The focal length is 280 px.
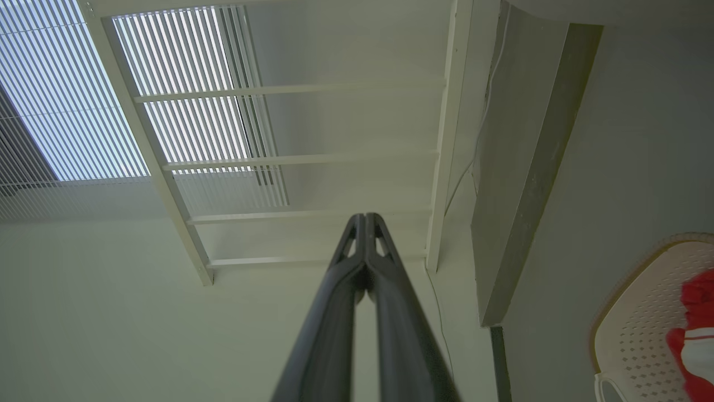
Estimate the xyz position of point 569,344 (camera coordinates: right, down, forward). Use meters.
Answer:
(0.510, 0.343, 0.630)

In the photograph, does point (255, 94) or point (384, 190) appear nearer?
point (255, 94)

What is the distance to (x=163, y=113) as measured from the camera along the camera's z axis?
2.517ft

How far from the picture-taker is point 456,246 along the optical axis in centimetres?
102.9

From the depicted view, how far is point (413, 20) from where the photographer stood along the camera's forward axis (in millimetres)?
806

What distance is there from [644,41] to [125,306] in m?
1.612

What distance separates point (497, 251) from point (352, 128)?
2.077ft

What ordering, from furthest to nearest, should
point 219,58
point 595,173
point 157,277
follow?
1. point 157,277
2. point 219,58
3. point 595,173

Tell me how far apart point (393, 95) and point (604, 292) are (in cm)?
77.3

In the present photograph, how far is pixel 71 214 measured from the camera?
3.595 feet

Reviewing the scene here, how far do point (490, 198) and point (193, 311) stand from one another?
3.665 feet

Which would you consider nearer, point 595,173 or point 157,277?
point 595,173

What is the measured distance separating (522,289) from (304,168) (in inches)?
33.12

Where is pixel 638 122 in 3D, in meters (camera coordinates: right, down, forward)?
(0.480, -0.134, 0.438)

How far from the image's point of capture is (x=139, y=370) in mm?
932

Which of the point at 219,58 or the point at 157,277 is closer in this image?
the point at 219,58

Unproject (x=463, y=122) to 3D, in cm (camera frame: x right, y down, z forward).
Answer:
(36.7, -26.8, 92.3)

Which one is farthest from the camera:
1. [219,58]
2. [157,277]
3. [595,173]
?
[157,277]

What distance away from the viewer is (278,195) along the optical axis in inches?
42.01

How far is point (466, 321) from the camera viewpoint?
3.177 feet

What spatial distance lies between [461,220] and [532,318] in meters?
0.397

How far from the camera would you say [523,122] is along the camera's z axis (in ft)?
2.169

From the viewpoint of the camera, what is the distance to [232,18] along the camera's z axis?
0.697 meters
